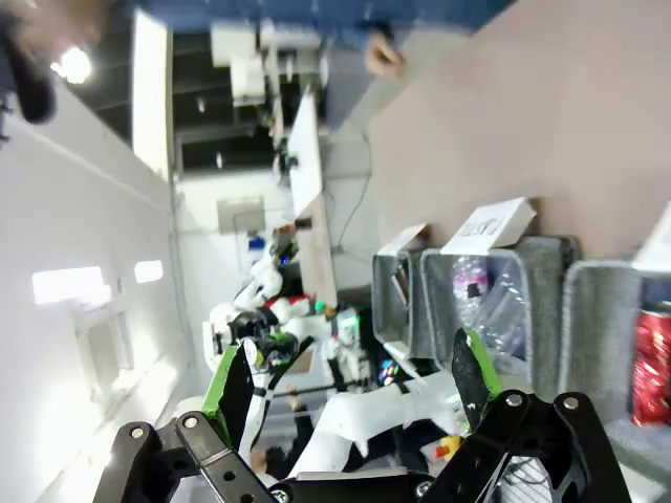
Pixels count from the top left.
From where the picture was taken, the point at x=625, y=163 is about 318 mm away.
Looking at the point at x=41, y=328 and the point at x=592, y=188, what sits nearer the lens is the point at x=592, y=188.
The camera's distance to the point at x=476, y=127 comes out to 588 mm.
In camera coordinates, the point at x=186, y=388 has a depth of 4595 mm.
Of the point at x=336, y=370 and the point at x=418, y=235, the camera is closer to the point at x=418, y=235.
